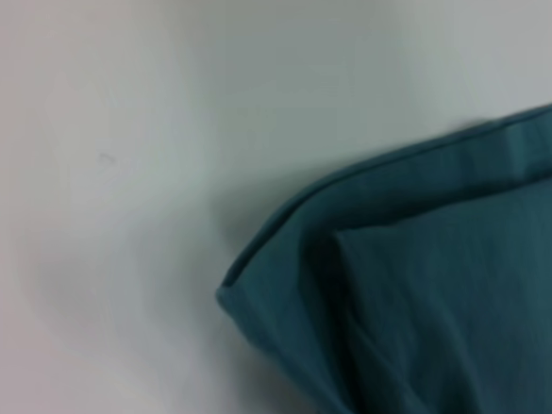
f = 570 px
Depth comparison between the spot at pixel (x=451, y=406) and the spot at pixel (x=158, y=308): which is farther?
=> spot at pixel (x=451, y=406)
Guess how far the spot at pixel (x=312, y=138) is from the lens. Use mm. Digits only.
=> 221
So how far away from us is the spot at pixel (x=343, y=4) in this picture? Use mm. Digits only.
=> 243
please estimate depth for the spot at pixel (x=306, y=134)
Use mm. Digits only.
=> 220
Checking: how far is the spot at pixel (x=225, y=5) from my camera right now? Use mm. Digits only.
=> 215
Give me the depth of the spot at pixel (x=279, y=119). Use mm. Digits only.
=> 215
